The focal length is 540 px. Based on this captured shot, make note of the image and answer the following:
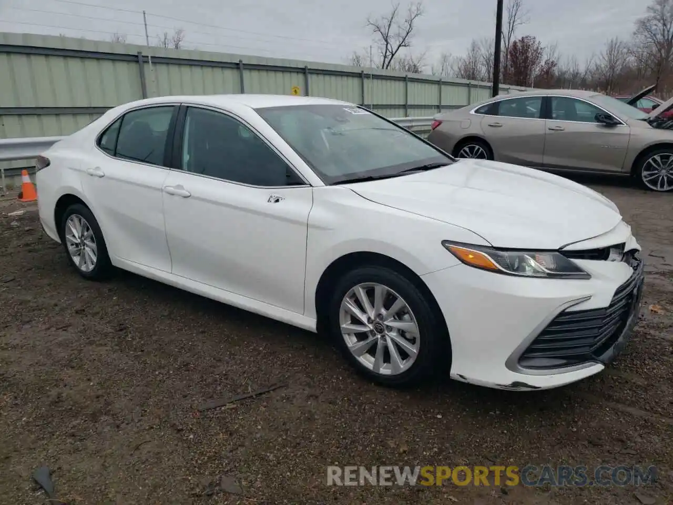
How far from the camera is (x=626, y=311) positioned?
9.44 ft

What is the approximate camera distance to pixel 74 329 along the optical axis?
3.88m

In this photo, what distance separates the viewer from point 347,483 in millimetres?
2338

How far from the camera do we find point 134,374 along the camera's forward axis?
324cm

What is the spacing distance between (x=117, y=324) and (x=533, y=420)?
2872mm

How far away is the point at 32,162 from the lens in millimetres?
10000

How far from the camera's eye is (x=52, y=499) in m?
2.26

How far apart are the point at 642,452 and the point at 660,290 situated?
2.33m

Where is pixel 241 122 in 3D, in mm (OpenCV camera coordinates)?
(-630, -861, 3605)

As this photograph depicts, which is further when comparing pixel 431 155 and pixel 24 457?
pixel 431 155

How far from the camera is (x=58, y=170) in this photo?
15.6 feet

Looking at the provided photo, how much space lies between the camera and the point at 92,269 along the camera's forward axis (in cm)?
466

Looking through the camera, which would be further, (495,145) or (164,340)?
(495,145)

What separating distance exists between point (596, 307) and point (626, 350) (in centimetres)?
107

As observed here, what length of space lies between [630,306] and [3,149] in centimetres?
858

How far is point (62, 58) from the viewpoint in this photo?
10602mm

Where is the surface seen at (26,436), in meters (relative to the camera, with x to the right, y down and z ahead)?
(-1.53, 0.91, 2.68)

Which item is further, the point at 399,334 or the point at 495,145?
the point at 495,145

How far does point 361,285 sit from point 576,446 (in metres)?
1.29

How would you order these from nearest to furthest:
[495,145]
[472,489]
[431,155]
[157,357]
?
[472,489] < [157,357] < [431,155] < [495,145]

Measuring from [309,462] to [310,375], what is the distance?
2.58 feet

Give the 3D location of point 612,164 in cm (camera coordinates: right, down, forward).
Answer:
(434, -138, 855)

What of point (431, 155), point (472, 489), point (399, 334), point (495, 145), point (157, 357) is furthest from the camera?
point (495, 145)
